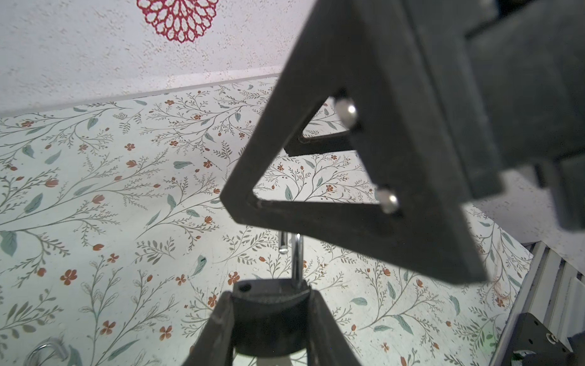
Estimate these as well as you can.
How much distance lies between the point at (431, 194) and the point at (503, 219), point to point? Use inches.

Around 27.0 inches, point to point.

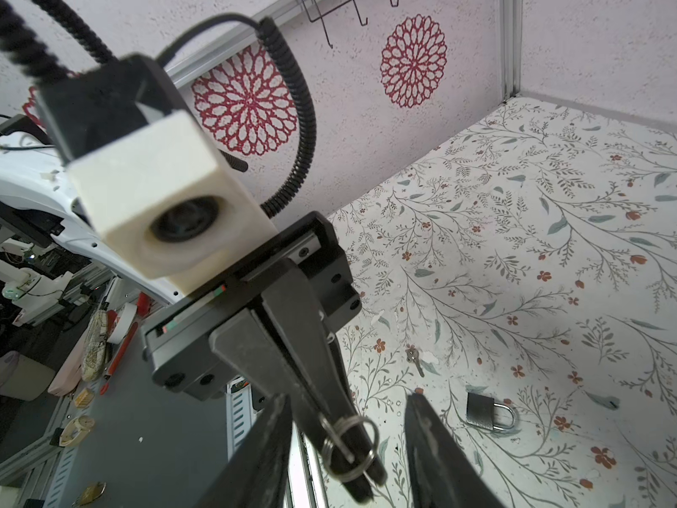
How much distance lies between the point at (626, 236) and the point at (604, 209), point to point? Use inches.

Around 2.1 inches, point to point.

